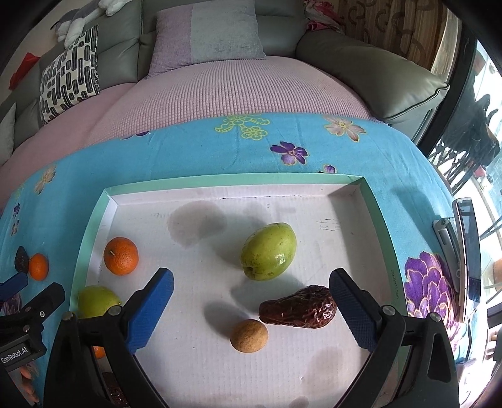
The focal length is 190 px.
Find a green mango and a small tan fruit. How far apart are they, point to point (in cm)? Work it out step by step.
Green mango: at (269, 251), depth: about 12.9 cm
Small tan fruit: at (250, 335), depth: about 11.1 cm
Offset across the image: about 5.7 cm
Depth offset = 12.9 - 11.1 = 1.8 cm
Total distance = sqrt(offset across the image^2 + depth offset^2) = sqrt(5.7^2 + 1.8^2) = 6.0 cm
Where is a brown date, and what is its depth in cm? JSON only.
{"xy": [311, 308], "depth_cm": 11.3}
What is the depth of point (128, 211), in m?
0.19
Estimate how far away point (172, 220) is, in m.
0.18
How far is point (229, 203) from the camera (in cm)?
19.4
